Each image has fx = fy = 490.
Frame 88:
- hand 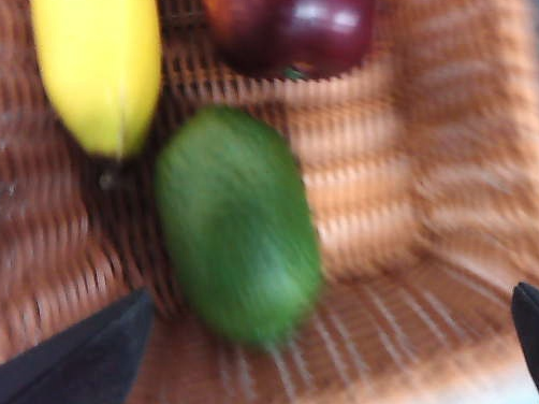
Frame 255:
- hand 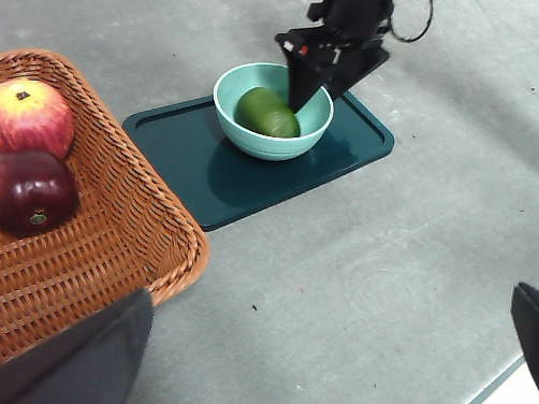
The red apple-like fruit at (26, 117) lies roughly 36.5cm from the fingertips.
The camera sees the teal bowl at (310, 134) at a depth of 47.8cm.
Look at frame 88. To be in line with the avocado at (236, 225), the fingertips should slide 3.2cm left.
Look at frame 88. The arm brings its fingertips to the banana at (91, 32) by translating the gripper 7.7cm left, 6.1cm up and 5.5cm forward.
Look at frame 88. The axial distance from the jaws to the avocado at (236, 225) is 3.6cm.
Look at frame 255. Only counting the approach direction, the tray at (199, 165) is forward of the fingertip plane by 35.4cm.
